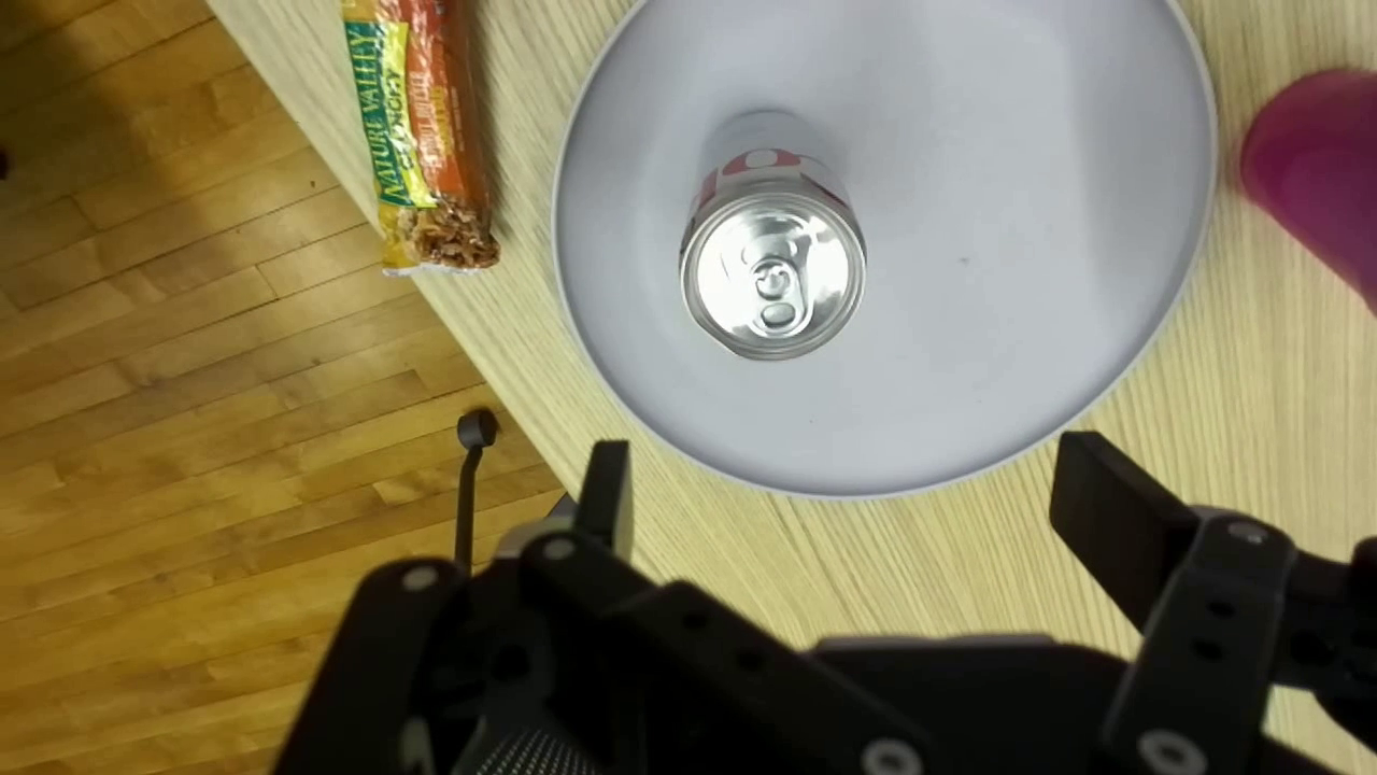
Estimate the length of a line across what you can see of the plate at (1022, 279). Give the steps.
Real size ~ 26.3 cm
Edge pixels: (554, 249), (1195, 249)
Size in the image = 1195 - 554 = 641 px
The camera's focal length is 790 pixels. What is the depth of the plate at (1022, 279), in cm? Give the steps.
Depth = focal length * real size / size in the image = 790 * 26.3 / 641 = 32.4 cm
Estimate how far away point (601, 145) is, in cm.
31.1
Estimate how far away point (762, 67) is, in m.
0.30
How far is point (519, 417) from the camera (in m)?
0.39
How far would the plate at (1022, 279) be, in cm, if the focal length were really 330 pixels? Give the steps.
Depth = focal length * real size / size in the image = 330 * 26.3 / 641 = 13.5 cm
